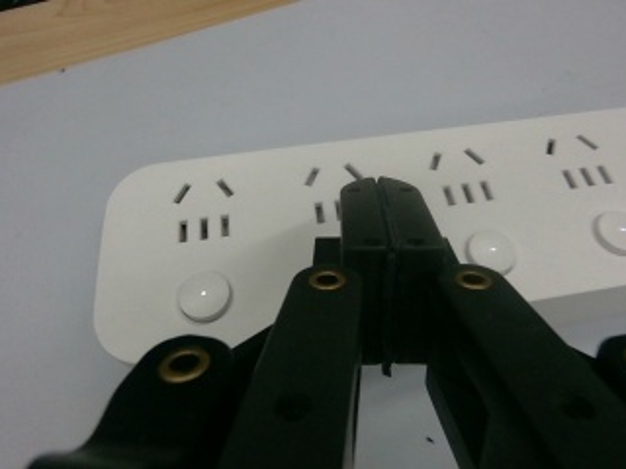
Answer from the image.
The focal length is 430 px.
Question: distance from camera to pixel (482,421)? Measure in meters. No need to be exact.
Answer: 0.06 m

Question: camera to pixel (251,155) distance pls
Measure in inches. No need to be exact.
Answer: 6 in

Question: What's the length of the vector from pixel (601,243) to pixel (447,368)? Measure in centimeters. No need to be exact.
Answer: 8 cm

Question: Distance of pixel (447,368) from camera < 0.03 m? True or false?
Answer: false

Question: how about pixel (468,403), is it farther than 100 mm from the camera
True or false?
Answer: false

